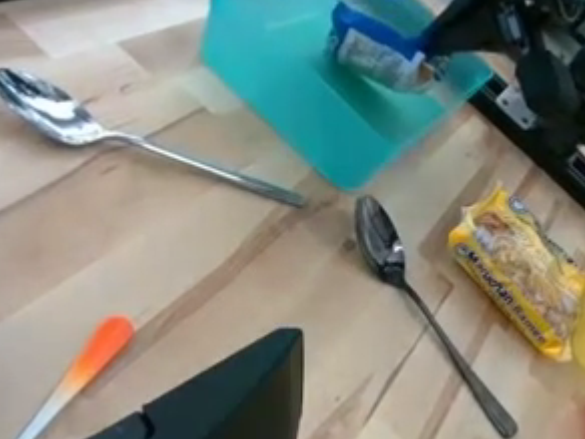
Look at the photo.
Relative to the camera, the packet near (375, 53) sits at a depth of 539 mm.
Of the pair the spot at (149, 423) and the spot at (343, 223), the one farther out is the spot at (343, 223).
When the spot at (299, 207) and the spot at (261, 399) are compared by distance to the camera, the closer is the spot at (261, 399).
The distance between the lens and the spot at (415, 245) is 521 mm.
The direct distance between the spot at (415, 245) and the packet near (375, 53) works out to 163 mm.
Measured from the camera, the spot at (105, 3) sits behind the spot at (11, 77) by 122 mm.
